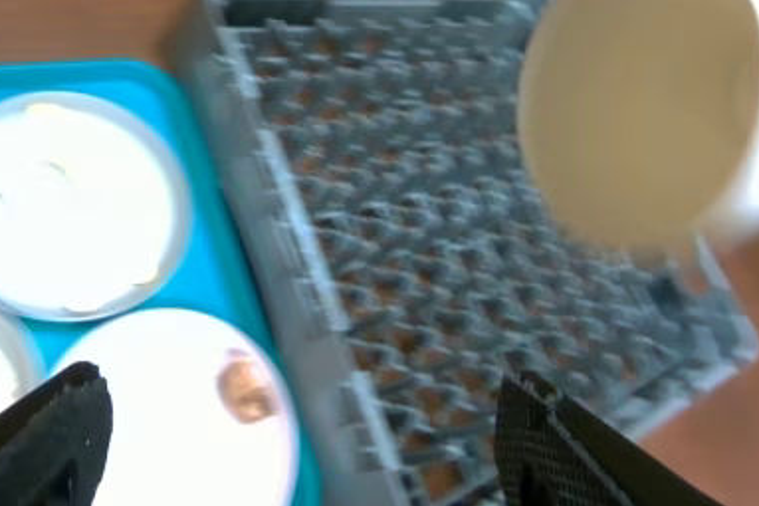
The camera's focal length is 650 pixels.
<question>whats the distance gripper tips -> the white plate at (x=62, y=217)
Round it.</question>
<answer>44 cm</answer>
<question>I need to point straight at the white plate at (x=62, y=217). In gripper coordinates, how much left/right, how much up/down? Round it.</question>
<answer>left by 19 cm / down by 18 cm</answer>
